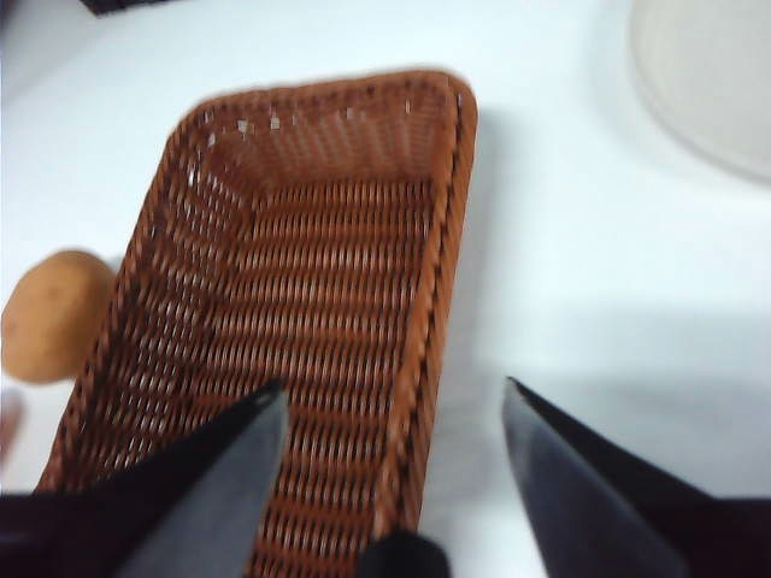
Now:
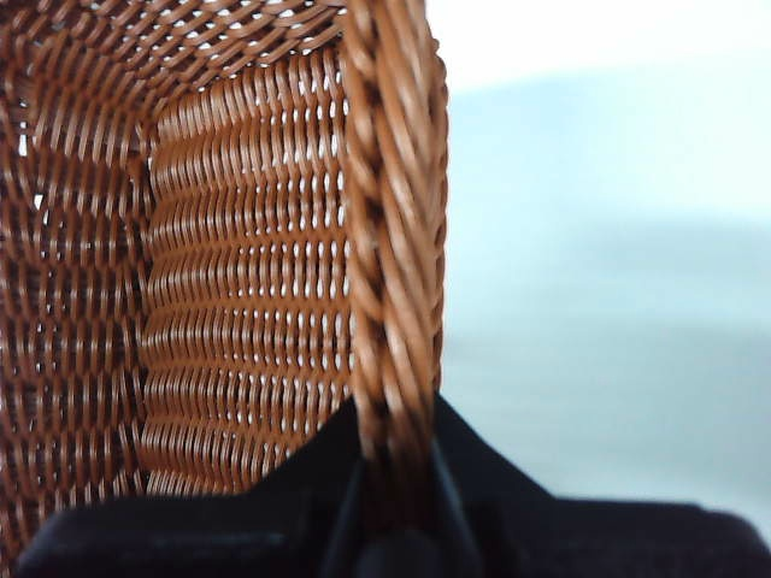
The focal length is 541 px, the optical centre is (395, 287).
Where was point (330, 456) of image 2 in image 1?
on the gripper
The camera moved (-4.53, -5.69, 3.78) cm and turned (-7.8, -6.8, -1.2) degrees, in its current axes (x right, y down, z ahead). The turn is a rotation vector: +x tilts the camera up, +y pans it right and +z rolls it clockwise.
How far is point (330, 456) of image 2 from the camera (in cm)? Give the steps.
Same point in image 1: it moves with the camera, so can't triangulate
Depth ≈ 9.1 cm
